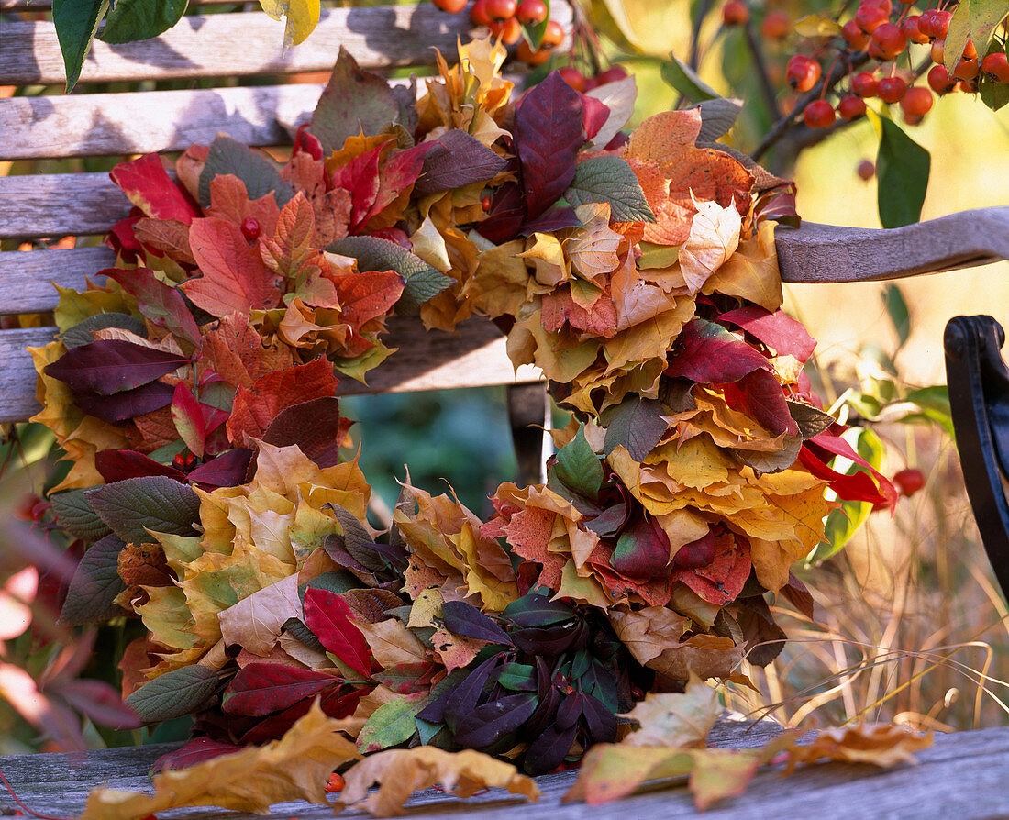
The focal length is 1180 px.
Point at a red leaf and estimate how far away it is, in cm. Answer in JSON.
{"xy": [548, 141], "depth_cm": 71.0}
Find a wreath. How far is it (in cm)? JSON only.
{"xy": [443, 585], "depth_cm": 65.2}
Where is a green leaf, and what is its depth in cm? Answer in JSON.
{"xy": [397, 262], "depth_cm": 71.3}
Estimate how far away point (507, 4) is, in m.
0.81
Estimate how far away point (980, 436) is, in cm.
62.4
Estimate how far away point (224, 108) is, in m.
0.81
